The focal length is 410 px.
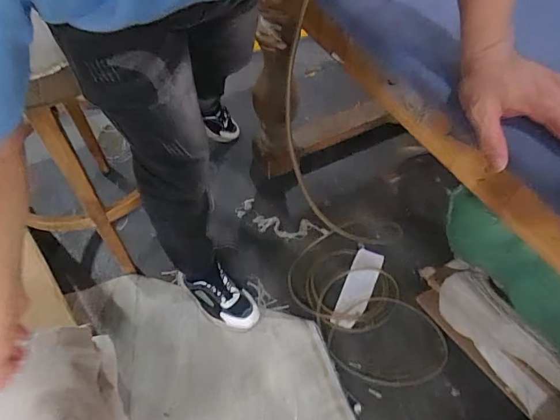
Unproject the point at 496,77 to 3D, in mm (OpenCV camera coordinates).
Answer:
(225, -138, 430)

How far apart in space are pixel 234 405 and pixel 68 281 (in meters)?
0.569

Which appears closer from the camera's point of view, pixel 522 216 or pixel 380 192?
pixel 522 216

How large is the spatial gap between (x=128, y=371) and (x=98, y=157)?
676 mm

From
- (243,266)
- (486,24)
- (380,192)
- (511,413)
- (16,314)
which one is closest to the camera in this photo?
(486,24)

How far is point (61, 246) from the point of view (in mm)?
1192

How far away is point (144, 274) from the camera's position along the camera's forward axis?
3.792ft

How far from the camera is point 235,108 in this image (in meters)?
1.477

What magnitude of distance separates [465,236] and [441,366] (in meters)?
0.344

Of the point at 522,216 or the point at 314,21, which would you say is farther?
the point at 314,21

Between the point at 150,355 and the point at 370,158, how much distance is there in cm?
93.2

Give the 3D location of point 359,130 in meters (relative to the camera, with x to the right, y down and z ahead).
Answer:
(0.285, -0.287, 1.490)

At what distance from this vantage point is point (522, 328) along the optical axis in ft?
2.892

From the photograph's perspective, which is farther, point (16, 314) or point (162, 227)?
point (162, 227)

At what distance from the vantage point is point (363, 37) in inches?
22.42

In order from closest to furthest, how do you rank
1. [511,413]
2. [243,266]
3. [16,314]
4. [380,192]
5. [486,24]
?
1. [486,24]
2. [16,314]
3. [511,413]
4. [243,266]
5. [380,192]

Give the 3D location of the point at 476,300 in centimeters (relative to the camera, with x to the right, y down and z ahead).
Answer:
(45.3, 20.8, 95.8)

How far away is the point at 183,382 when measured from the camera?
1.015 metres

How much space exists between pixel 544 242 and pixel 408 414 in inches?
26.44

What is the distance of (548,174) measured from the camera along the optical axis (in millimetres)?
411

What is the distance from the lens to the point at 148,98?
574mm

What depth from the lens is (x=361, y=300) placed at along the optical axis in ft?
3.734

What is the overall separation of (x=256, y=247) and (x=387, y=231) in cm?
41.2
